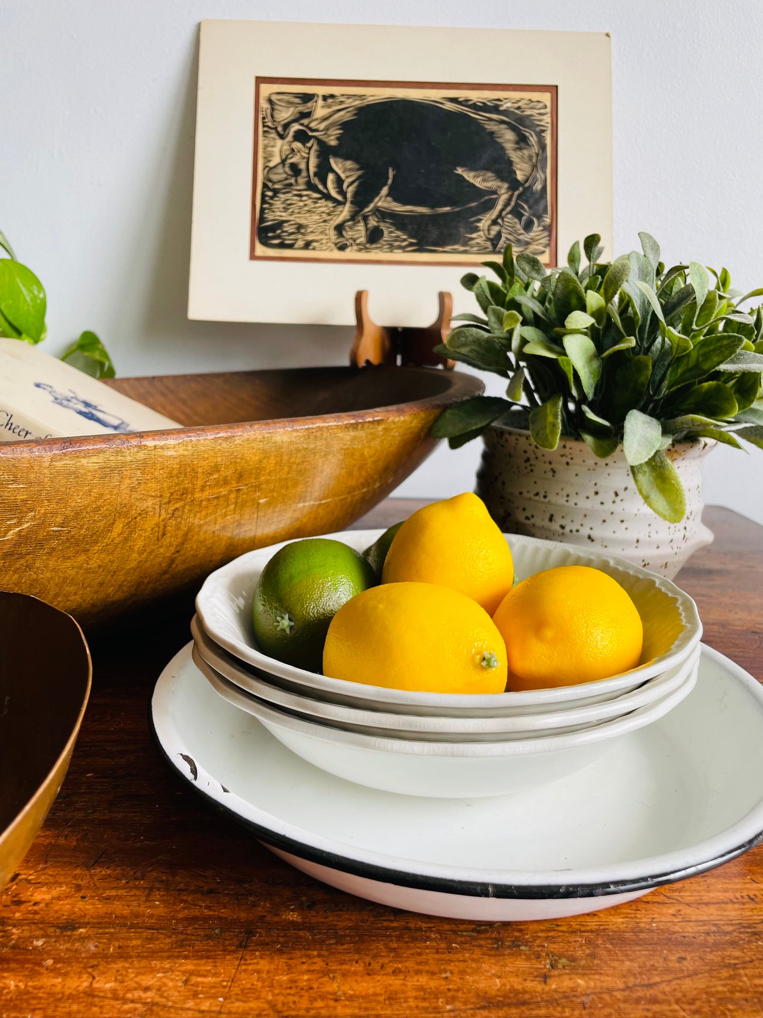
the yellow lemon at column 415, row 641 measured length:
70 millimetres
the stack of white bowl at column 448, row 722 measured length:
181 millimetres
the white speckled ceramic pot at column 589, row 498 measured length:
152 millimetres
